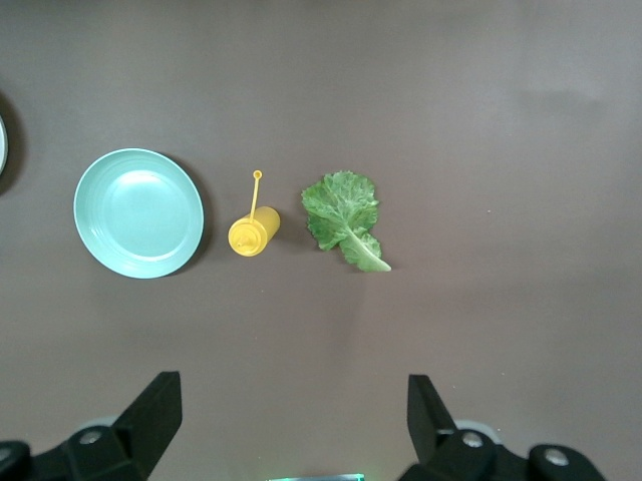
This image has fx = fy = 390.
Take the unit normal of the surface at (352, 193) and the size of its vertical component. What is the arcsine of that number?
~77°
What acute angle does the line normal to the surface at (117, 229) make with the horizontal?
~88°
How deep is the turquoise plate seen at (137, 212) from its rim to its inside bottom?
~1.9 cm
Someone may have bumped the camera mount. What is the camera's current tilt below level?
~79°
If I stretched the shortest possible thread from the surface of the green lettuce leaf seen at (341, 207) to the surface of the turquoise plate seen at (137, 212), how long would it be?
~15.0 cm
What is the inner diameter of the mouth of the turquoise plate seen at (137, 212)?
~18.5 cm
